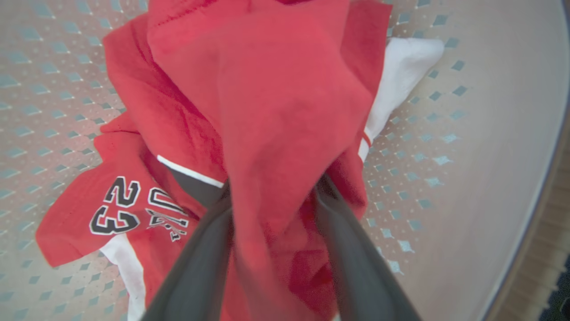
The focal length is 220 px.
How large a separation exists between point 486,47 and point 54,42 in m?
0.227

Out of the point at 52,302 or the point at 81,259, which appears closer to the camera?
the point at 52,302

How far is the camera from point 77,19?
122mm

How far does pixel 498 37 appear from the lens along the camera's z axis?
0.292 feet

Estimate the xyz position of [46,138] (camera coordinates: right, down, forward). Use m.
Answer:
(-0.160, -0.010, 0.137)

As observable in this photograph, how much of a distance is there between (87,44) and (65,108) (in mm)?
46

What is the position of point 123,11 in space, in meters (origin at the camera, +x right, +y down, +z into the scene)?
(-0.112, -0.098, 0.144)

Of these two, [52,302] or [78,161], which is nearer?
[52,302]

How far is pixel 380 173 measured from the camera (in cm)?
14.6

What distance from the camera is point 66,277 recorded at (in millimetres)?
144

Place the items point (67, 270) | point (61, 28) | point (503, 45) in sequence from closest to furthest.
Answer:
point (503, 45), point (61, 28), point (67, 270)

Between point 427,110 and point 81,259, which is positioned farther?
point 81,259

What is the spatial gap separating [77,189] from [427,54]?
9.88 inches

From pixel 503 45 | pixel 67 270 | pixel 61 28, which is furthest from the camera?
pixel 67 270

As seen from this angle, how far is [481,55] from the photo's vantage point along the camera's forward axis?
0.316 feet

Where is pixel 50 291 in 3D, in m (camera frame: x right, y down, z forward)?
(-0.154, 0.091, 0.131)

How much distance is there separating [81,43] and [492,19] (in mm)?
225

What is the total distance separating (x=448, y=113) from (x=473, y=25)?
4.2 centimetres

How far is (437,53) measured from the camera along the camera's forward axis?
0.116 meters

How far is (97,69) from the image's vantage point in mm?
150

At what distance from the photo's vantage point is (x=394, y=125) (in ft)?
0.474

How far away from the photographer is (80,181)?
6.38 inches

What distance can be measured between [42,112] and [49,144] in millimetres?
24
